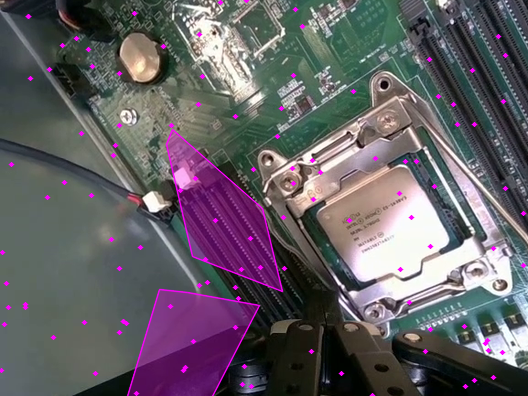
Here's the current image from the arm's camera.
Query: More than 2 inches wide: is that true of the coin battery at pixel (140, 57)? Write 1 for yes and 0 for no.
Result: 0
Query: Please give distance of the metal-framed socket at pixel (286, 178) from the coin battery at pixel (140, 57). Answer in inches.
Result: 3.2 inches
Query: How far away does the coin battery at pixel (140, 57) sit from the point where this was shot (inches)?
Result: 6.0 inches
